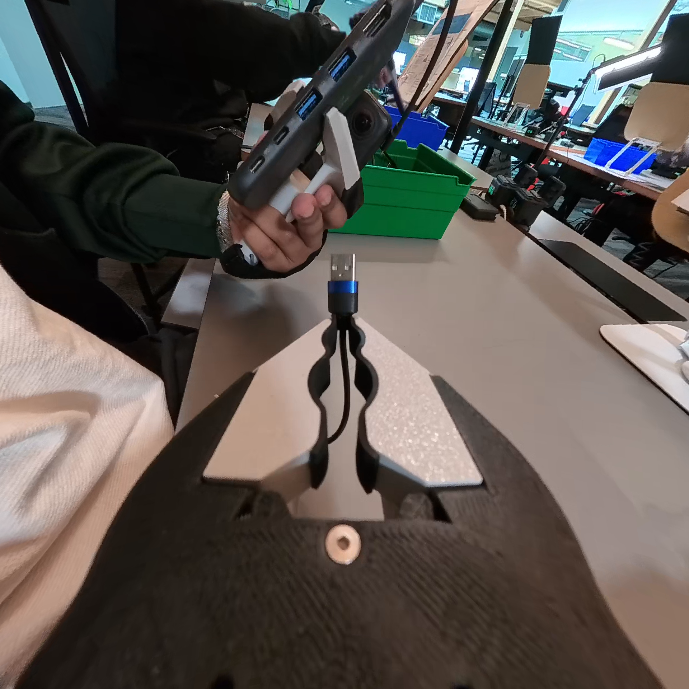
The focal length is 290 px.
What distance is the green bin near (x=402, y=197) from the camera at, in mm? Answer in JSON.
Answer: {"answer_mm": 431}
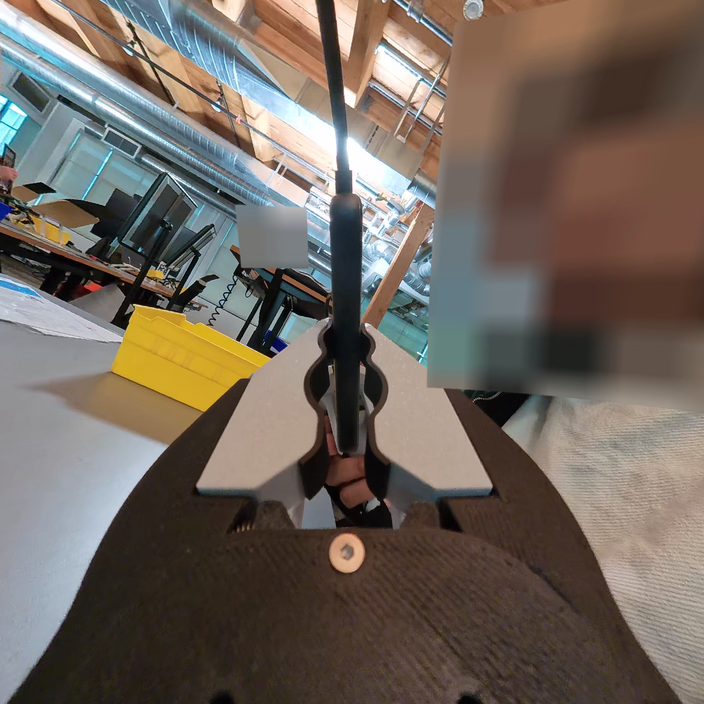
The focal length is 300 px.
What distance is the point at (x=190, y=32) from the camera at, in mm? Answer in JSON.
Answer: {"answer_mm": 2272}
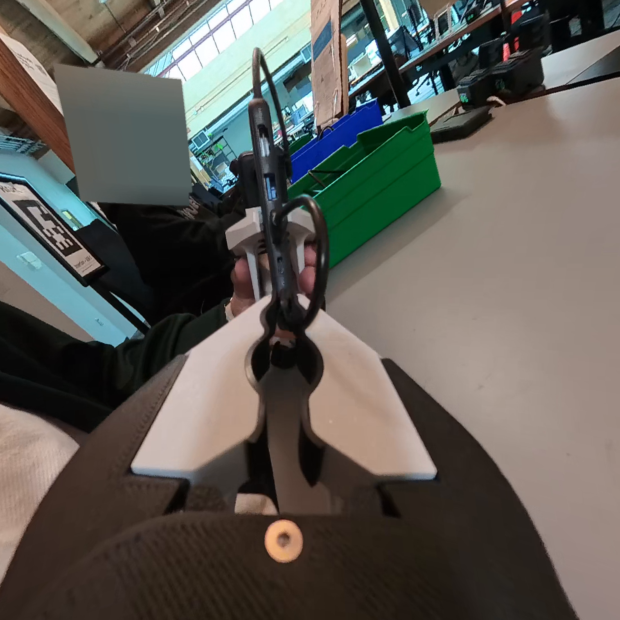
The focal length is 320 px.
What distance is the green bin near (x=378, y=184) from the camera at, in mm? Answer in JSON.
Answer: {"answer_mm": 449}
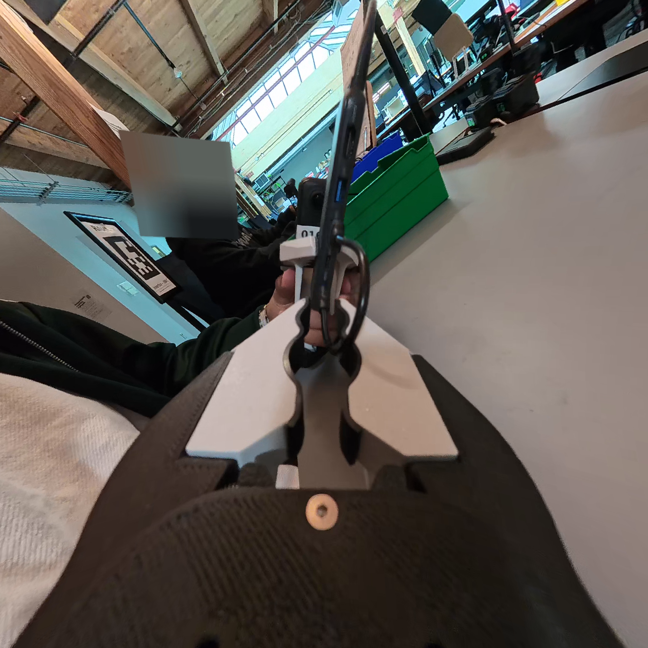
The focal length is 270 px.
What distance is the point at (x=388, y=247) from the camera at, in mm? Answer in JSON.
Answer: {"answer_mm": 466}
